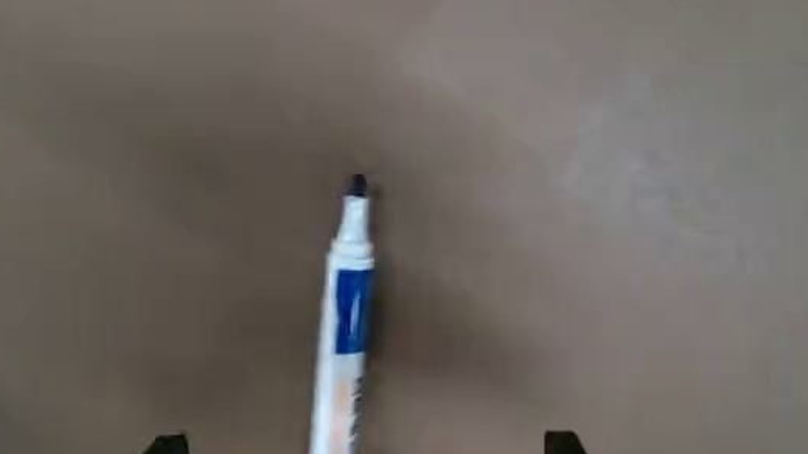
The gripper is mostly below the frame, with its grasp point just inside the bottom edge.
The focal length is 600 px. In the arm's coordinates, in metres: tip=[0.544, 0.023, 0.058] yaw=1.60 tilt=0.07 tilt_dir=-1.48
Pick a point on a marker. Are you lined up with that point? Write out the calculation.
Marker: at (350, 255)
Spot straight below the gripper: (391, 366)
Error right in the picture ~ -0.012 m
Error up in the picture ~ 0.040 m
Picture right, in the arm's axes = (cos(yaw), sin(yaw)) = (cos(1.60), sin(1.60)) = (-0.029, 1.000)
Picture up, in the arm's axes = (-sin(yaw), cos(yaw)) = (-1.000, -0.029)
Move = error right * picture right + error up * picture up = -0.012 * (-0.029, 1.000) + 0.040 * (-1.000, -0.029) = (-0.040, -0.013) m
Target = tip + move = (0.544, 0.023) + (-0.040, -0.013) = (0.504, 0.010) m
Distance to move = sqrt((-0.040)**2 + (-0.013)**2) = 0.042 m
Lined up (within 0.02 m)? 0.042 >= 0.02, so no
